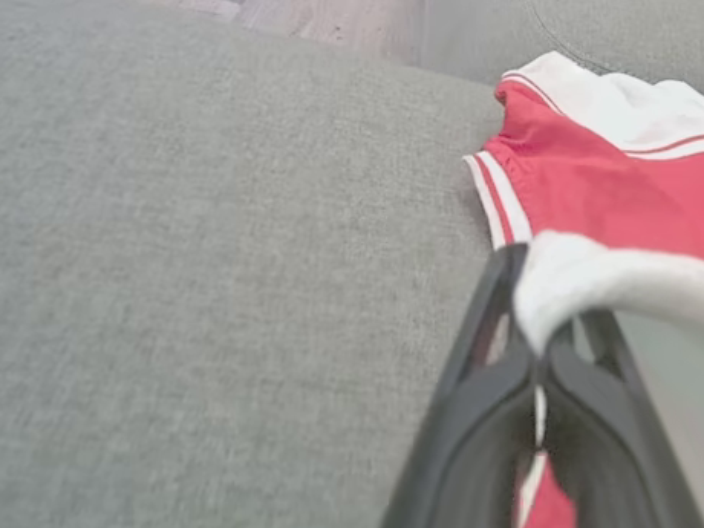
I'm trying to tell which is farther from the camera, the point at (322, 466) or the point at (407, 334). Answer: The point at (407, 334)
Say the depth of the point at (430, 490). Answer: 6.8 cm
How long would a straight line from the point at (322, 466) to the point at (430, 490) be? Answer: 11.0 cm
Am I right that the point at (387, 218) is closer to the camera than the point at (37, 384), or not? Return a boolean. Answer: False
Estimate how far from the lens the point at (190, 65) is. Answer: 30.4 cm
